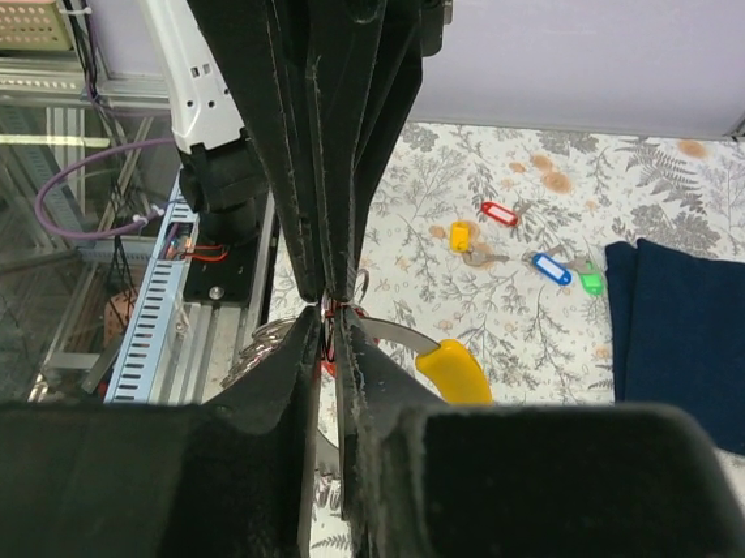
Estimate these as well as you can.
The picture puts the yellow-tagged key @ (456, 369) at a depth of 17.0 centimetres.
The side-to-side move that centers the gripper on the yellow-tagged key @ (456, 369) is 4.2 centimetres to the right.
